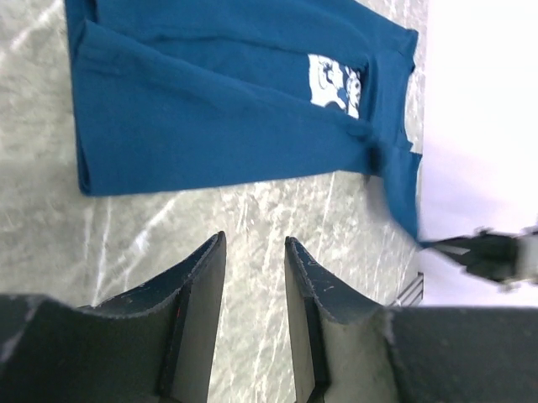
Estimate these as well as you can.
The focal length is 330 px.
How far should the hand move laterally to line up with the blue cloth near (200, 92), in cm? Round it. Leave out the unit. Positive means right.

-5

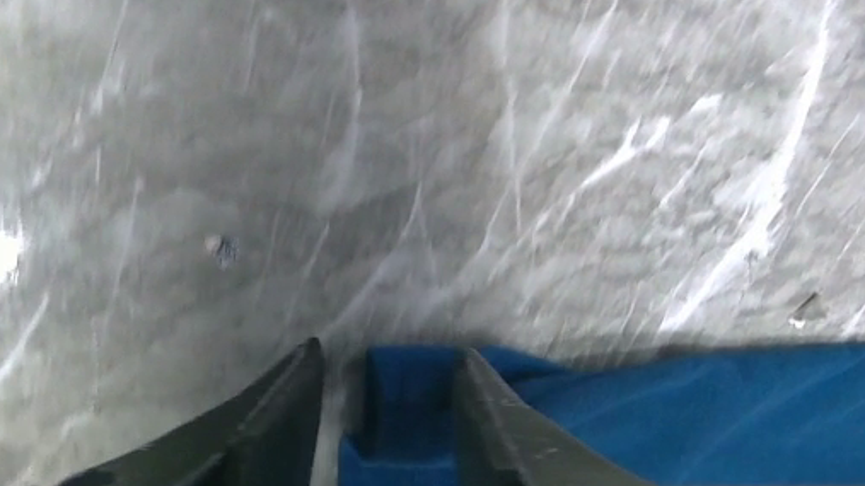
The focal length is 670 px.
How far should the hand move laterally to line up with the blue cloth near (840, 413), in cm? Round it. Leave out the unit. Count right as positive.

+15

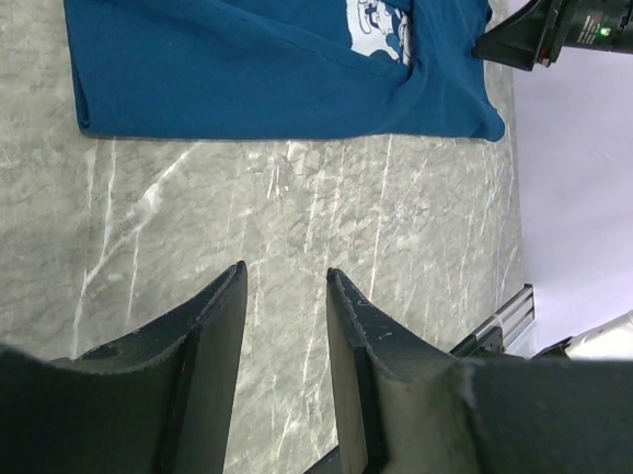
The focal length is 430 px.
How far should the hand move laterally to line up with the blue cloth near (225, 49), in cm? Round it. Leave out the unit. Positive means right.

-5

